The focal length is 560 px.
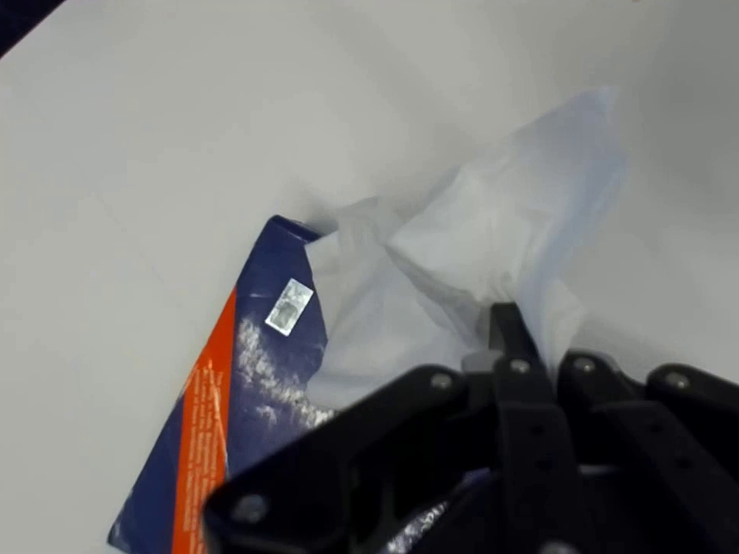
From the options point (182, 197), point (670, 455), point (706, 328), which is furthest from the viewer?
point (182, 197)

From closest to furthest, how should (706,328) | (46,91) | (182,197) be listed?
(706,328) < (182,197) < (46,91)

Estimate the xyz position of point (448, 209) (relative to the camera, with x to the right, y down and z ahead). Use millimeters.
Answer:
(25, -21, 174)

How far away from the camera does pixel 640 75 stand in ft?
0.954

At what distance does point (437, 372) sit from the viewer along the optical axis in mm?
120

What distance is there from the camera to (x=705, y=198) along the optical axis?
0.278 meters

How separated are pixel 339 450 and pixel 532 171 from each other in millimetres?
105

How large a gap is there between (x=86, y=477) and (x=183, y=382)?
83 millimetres

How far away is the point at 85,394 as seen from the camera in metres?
0.355

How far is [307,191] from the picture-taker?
330 mm

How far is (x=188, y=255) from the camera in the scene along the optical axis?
345 mm

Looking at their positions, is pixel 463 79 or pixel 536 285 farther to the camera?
pixel 463 79

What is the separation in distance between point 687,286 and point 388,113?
186mm

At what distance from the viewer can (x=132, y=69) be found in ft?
1.192

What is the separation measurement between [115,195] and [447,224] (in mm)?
260

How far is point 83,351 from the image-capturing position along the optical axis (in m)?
0.357

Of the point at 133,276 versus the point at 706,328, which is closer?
the point at 706,328

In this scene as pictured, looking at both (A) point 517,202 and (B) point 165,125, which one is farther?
(B) point 165,125

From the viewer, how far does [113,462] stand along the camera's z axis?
34.7cm

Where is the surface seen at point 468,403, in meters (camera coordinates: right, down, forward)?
(0.021, 0.027, 0.121)

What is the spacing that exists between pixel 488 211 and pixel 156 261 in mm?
244

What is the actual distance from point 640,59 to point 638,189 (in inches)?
2.77

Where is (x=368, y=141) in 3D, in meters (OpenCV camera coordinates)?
(0.000, -0.078, 0.324)
